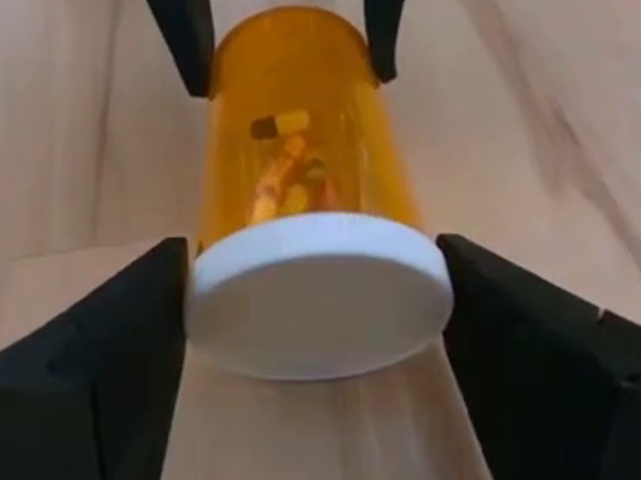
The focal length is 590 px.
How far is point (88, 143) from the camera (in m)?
0.162
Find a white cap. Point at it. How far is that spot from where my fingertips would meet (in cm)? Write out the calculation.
Where the fingertips would meet: at (308, 259), depth ≈ 10.9 cm
White cap: at (318, 291), depth ≈ 9.0 cm
Forward = object depth − fingertip depth = 9.0 − 10.9 = -1.9 cm
Right of the fingertips ≈ 0.0 cm
Down from the fingertips ≈ 0.2 cm
Straight-line distance = √(forward² + right² + down²) = √((-1.9)² + 0.0² + 0.2²) = 1.9 cm
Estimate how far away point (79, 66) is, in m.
0.182
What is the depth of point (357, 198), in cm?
9.6
